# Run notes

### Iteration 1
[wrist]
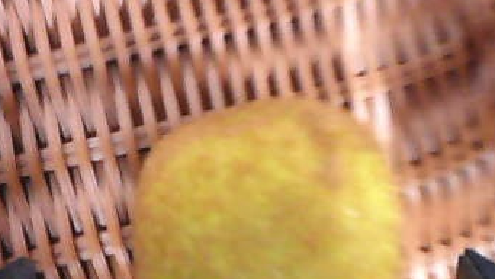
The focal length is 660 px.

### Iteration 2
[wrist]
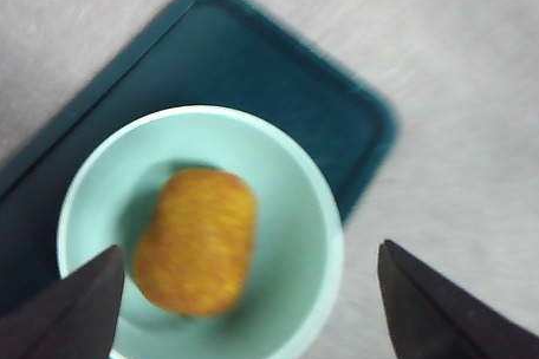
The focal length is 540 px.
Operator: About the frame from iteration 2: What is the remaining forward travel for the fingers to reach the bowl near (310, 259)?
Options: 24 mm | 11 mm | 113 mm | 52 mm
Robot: 113 mm
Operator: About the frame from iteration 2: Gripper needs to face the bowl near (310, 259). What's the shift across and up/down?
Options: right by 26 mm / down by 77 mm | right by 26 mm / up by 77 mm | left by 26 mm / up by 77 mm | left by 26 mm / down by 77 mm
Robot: right by 26 mm / down by 77 mm
